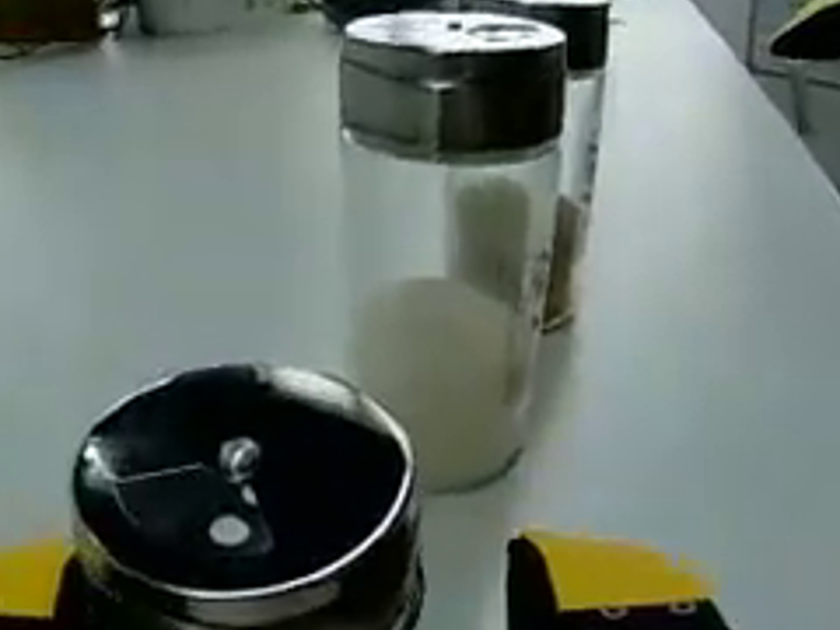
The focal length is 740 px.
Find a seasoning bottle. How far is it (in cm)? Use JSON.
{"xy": [453, 99], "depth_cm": 14.6}
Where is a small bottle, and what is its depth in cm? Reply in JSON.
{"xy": [579, 12], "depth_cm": 21.9}
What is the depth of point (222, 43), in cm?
81.3
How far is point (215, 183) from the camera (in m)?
0.411
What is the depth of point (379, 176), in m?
0.160
